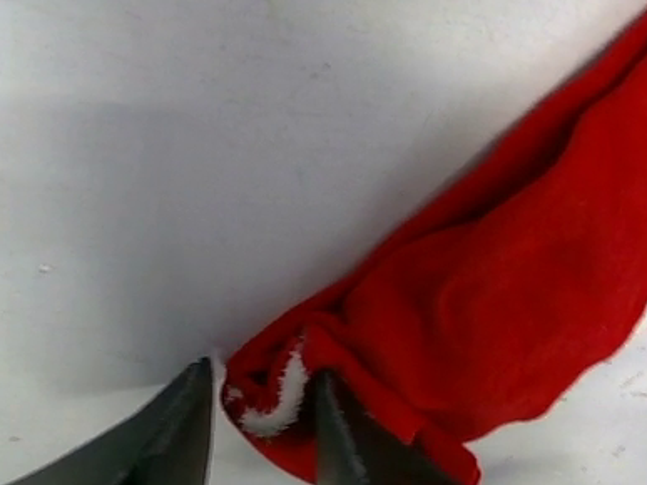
> Can you tell if the spot at (40, 30) is closer to the camera than the spot at (611, 462)? Write 1 for yes and 0 for no.
1
> Can you tell me whether the spot at (184, 470) or the spot at (621, 357) is closer to the camera?
The spot at (184, 470).
> How far are the spot at (621, 357) and the spot at (475, 400) from each other?
7.7 cm.
